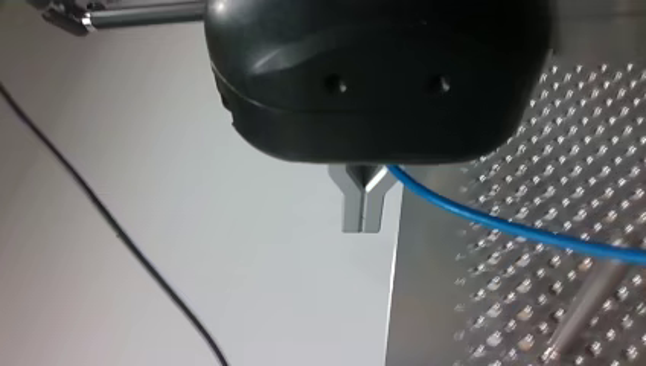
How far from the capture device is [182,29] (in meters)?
0.605

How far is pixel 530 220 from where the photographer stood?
1.161ft

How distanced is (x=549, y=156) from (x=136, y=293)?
370 mm

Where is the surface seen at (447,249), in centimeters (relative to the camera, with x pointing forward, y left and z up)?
(35.8, -9.2, -4.0)

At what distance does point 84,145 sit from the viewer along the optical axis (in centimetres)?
52.9

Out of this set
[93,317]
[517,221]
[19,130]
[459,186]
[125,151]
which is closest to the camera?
[517,221]

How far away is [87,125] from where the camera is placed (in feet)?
1.794

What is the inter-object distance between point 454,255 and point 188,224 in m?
0.242

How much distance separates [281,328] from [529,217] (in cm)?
20.9

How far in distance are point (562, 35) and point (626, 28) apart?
0.055 meters

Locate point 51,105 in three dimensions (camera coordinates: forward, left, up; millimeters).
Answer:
(583, 348, 115)

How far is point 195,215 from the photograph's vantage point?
1.437ft

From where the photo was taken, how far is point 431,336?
1.073 feet

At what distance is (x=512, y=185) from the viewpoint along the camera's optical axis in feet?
1.222

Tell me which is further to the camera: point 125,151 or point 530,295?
point 125,151

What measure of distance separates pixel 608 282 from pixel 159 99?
0.490m

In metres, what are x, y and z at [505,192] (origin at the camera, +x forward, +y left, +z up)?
(0.370, -0.141, 0.004)

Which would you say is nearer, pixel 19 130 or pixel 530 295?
pixel 530 295

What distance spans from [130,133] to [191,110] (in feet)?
0.242

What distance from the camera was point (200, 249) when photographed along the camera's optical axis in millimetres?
416

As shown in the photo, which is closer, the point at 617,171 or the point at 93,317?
the point at 617,171

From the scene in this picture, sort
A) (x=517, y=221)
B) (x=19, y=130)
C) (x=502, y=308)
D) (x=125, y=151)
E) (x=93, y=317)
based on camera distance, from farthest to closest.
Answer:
(x=19, y=130), (x=125, y=151), (x=93, y=317), (x=517, y=221), (x=502, y=308)

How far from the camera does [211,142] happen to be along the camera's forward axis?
1.588ft
